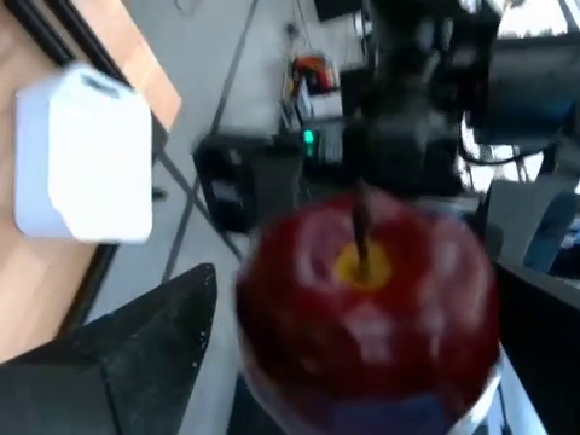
Q1. Check the distance from my fingertips to the red fruit near (x=382, y=338). (Unit: m) No need to be exact.
A1. 0.03 m

